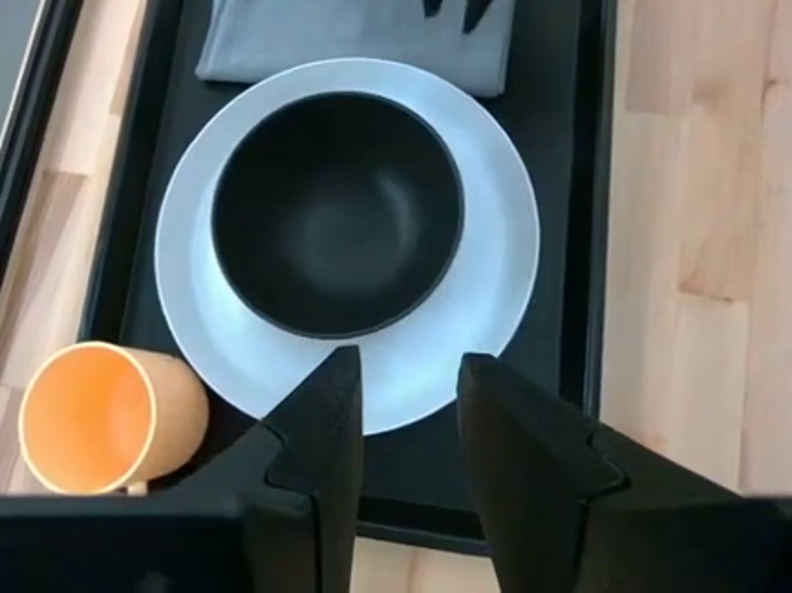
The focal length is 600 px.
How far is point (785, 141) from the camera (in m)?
0.391
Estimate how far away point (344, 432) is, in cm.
7.6
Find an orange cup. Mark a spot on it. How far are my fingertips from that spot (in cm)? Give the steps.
Where the fingertips would meet: at (410, 370), depth ≈ 11.0 cm
Orange cup: at (99, 420), depth ≈ 38.3 cm
Forward = object depth − fingertip depth = 38.3 − 11.0 = 27.3 cm
Right of the fingertips ≈ -17.6 cm
Down from the fingertips ≈ 8.0 cm
Distance = √(forward² + right² + down²) = √(27.3² + (-17.6)² + 8.0²) = 33.5 cm
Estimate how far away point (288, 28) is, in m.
0.462
